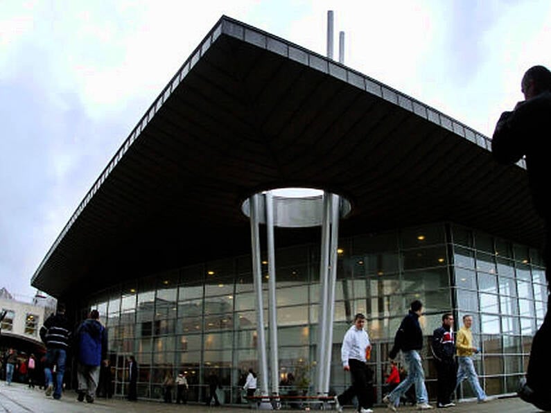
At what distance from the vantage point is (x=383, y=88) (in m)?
12.5

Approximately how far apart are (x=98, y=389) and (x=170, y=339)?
3.67m

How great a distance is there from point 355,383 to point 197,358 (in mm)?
17734

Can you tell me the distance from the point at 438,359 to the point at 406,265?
977 cm

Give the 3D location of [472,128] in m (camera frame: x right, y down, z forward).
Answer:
(4.62, -1.83, 14.50)

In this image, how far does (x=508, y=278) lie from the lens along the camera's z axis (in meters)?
21.7

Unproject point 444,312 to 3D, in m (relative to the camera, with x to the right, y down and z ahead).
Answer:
(5.32, 3.32, 19.44)

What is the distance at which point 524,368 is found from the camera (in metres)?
20.8

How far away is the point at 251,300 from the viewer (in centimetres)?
2441

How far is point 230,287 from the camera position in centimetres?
2536

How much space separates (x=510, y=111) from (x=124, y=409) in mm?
6753

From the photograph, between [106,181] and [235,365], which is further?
[235,365]

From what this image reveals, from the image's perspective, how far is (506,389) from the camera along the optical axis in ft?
65.3

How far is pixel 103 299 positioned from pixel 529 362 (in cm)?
3407

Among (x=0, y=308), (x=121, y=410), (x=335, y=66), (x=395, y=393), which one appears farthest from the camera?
(x=0, y=308)

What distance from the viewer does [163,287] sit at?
2894 cm

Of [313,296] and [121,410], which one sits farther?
[313,296]

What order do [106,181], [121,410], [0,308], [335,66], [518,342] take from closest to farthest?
[121,410] < [335,66] < [106,181] < [518,342] < [0,308]

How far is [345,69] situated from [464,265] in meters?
10.6

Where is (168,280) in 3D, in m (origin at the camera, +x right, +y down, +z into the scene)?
(-4.98, 3.45, 28.67)

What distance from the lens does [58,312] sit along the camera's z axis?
37.9 feet

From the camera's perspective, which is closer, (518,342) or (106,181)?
(106,181)

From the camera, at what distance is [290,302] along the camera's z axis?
2320 cm
